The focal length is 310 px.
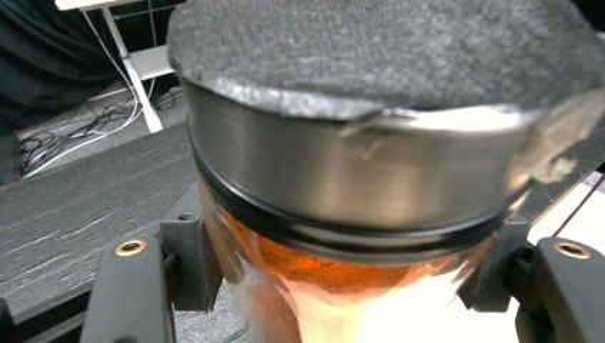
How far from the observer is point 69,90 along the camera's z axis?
1.60m

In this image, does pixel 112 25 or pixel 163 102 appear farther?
pixel 163 102

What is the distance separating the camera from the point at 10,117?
1535 millimetres

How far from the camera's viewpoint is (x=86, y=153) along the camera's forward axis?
59.86 inches

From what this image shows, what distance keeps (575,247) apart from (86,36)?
6.479 feet

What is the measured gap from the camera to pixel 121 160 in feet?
1.06

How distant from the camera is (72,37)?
149.8cm

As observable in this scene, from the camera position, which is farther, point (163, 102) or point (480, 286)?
point (163, 102)

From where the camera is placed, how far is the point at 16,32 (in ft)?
4.53

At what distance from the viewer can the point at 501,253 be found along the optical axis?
72 mm

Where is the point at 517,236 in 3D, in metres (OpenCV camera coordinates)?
(0.050, 0.015, 0.071)

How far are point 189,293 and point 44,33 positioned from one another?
1.90 meters

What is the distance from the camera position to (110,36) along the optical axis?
4.980 ft

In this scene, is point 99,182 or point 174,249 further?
point 99,182

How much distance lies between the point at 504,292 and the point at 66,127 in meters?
2.11

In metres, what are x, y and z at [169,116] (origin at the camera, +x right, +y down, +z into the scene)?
(-0.744, -0.308, 1.718)

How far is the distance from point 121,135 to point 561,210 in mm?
1798
